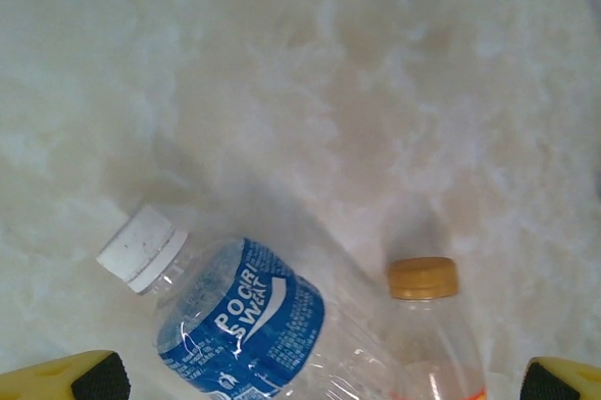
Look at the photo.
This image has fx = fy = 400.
<question>What is the depth gap between the gripper fingertips and the blue-labelled bottle at pixel (245, 332), along the approach direction only? Reply in plain English.</question>
<answer>5.0 centimetres or so.</answer>
<question>In the gripper's camera frame: up or down to point at the orange-labelled bottle at pixel (442, 387)? Reply in plain English.</question>
<answer>The answer is down.</answer>
<question>What side-to-side motion aligns the claw with the blue-labelled bottle at pixel (245, 332)? Reply in plain English.</question>
<answer>Looks like 2.9 centimetres left.</answer>
<question>Report the distance the orange-labelled bottle at pixel (442, 387) lies ahead of the fingertips along the gripper's heading. Reply in plain English.</question>
<answer>9.0 centimetres or so.</answer>
<question>left or right for the orange-labelled bottle at pixel (442, 387)
Reply in plain English.</question>
<answer>Going by the photo, right.</answer>
